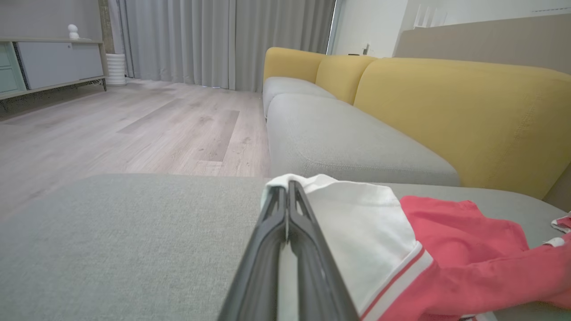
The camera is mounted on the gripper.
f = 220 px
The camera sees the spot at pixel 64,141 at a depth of 1.18 meters.
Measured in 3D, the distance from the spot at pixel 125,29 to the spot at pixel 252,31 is 1.79 meters.
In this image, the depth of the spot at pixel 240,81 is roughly 3.43 meters.
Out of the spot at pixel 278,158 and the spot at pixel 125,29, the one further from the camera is the spot at pixel 125,29.
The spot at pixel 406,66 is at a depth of 1.09 meters.
